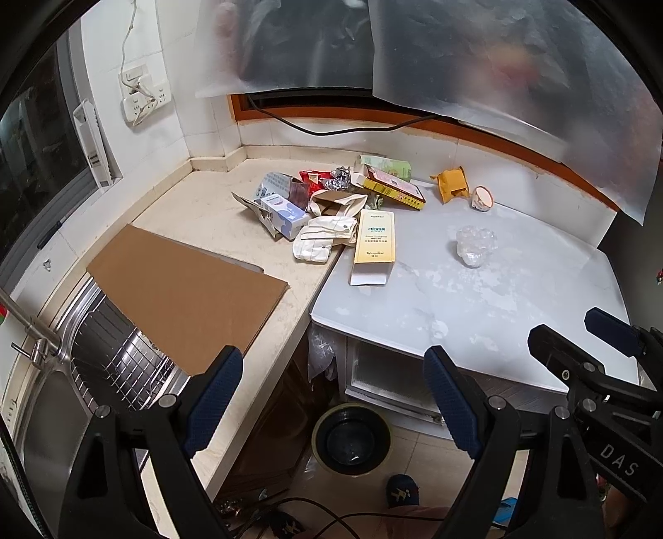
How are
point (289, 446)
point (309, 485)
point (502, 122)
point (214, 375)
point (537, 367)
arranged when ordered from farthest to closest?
point (309, 485)
point (289, 446)
point (502, 122)
point (537, 367)
point (214, 375)

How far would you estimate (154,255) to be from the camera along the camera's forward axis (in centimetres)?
39.2

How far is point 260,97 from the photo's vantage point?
1.570ft

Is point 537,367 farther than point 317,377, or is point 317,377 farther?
point 317,377

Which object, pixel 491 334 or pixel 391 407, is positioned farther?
pixel 391 407

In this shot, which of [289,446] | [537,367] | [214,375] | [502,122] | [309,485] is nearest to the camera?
[214,375]

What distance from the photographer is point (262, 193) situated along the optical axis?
443mm

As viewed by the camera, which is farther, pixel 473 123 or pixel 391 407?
pixel 391 407

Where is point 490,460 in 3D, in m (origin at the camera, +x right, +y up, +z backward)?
(0.042, -0.047, -0.045)

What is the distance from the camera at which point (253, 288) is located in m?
0.324

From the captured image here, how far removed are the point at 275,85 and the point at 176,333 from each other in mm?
477

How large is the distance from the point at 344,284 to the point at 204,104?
0.570 meters

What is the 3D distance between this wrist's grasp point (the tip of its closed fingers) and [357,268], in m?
0.191

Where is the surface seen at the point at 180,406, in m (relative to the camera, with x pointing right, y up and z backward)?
(-0.050, -0.042, -0.068)

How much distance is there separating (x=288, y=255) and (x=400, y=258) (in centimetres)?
16.3

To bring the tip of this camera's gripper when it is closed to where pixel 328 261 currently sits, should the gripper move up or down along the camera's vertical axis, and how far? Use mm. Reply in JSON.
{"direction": "up", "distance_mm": 62}

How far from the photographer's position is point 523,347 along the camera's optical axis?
0.833ft

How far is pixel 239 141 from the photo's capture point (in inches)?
23.57

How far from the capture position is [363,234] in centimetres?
33.7

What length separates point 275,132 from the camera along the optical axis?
55.4 cm

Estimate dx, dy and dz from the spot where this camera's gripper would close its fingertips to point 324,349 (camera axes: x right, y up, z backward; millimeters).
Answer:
(-8, -72, -253)

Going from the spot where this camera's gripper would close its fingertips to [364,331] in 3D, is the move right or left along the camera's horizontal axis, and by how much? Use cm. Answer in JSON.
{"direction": "right", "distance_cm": 4.0}

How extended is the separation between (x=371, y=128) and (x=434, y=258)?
28.6 centimetres

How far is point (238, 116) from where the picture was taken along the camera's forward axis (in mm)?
543

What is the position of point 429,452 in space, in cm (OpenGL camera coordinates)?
(37.5, -65.3, -75.2)

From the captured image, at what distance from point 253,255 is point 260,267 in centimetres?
3.3

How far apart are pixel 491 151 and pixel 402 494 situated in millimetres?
1014
